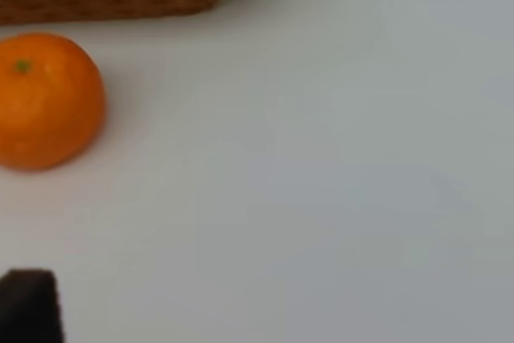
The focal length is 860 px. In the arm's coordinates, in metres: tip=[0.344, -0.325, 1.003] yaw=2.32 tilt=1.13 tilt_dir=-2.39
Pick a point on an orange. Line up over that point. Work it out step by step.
Orange: at (29, 98)
Going straight down, the gripper lands: below the image
Offset right in the image ≈ -0.145 m
Offset up in the image ≈ 0.227 m
Image right, in the arm's axes = (cos(yaw), sin(yaw)) = (cos(2.32), sin(2.32)) = (-0.681, 0.732)
Image up, in the arm's axes = (-sin(yaw), cos(yaw)) = (-0.732, -0.681)
Move = offset right × image right + offset up × image up = -0.145 × (-0.681, 0.732) + 0.227 × (-0.732, -0.681) = (-0.067, -0.261) m
Target = tip + move = (0.344, -0.325) + (-0.067, -0.261) = (0.277, -0.586) m
Distance to move = √((-0.067)² + (-0.261)²) = 0.269 m
Lined up before the move (within 0.02 m)? 0.269 ≥ 0.02, so no
